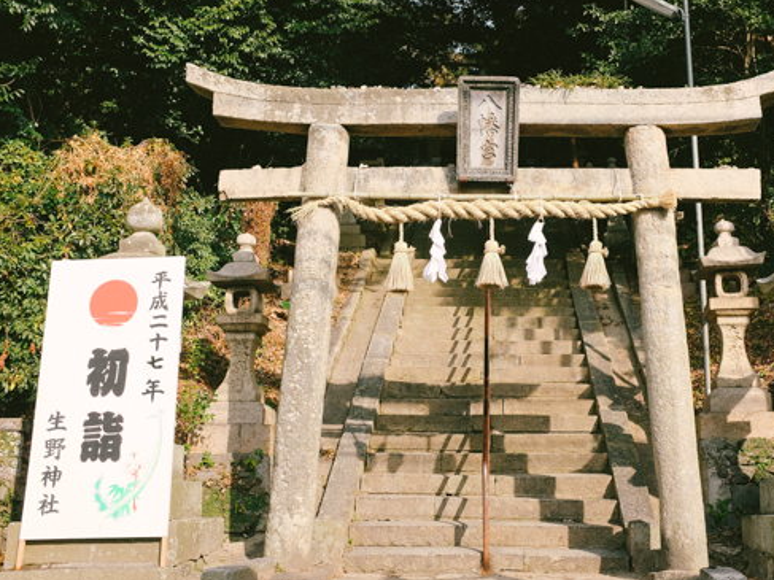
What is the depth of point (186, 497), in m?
5.703
